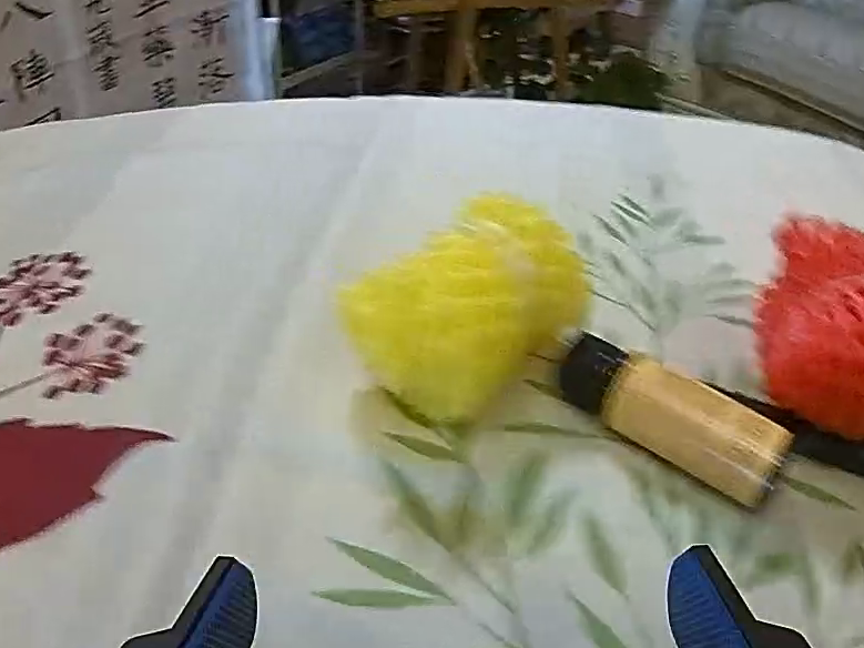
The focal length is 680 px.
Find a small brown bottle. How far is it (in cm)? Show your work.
Pixel: (651, 405)
Edges: (651, 451), (691, 378)
Size in the image = sqrt((691 - 651)^2 + (451 - 378)^2) = 83 px
True size: about 2.3 cm
Distance = focal length * true size / size in the image = 680 * 2.3 / 83 = 18.8 cm
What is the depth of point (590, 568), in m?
0.166
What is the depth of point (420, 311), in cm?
16.8
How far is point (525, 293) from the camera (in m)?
0.186
